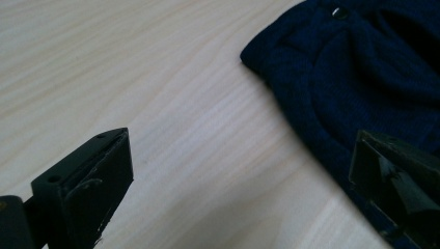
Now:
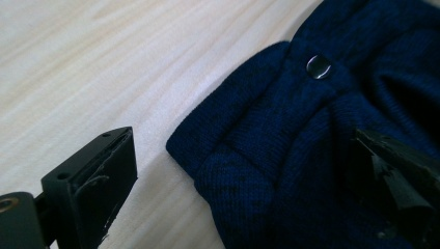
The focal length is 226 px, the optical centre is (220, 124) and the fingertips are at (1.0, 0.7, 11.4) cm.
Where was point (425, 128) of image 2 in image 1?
[414, 46]
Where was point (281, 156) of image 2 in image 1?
[317, 49]
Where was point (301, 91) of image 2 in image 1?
[328, 22]
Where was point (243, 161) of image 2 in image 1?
[293, 49]
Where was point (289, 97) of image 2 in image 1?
[320, 22]
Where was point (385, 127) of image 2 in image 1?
[384, 40]
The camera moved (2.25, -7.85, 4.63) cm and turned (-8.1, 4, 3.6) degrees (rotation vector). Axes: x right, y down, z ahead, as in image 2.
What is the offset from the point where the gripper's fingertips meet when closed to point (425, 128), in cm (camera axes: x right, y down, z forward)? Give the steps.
Same point in image 1: (414, 46)
Lens distortion: small
Corrected for the turn = (414, 46) rotated by (8.1, -4, -3.6) degrees = (393, 2)
Parallax in y = 2 - 128 = -126 px
Pixels from centre = 2 - 124 = -122 px
Depth = (focal length · move down - pixels from centre · move ahead) / parallax = (226 · (-7.85) - (-122) · 4.63) / (-126) = (-1774.1 - (-564.86)) / (-126) = -1209.24 / (-126) = 9.6 cm
Right of the camera ≈ 8.9 cm
Down from the camera ≈ 0.1 cm
From the fingertips = (right, down, depth) - fingertips = (8.9, 0.1, 9.6) - (1.0, 0.7, 11.4) = (7.9, -0.6, -1.8) cm
Would the fingertips close on that exact spot? no
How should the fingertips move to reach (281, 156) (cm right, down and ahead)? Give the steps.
Same point in image 1: (317, 49)
Lens distortion: small
Corrected for the turn = (317, 49) rotated by (8.1, -4, -3.6) degrees = (298, 8)
Parallax in y = 8 - 156 = -148 px
Pixels from centre = 8 - 124 = -116 px
Depth = (focal length · move down - pixels from centre · move ahead) / parallax = (226 · (-7.85) - (-116) · 4.63) / (-148) = (-1774.1 - (-537.08)) / (-148) = -1237.02 / (-148) = 8.4 cm
Right of the camera = (x - centre x) · depth / focal length = (281 - 220) · 8.4 / 226 = 2.3 cm
Down from the camera = (y - centre y) · depth / focal length = (156 - 124) · 8.4 / 226 = 1.2 cm
From the fingertips = (right, down, depth) - fingertips = (2.3, 1.2, 8.4) - (1.0, 0.7, 11.4) = (1.3, 0.5, -3.0) cm
Would the fingertips close on that exact spot? maybe
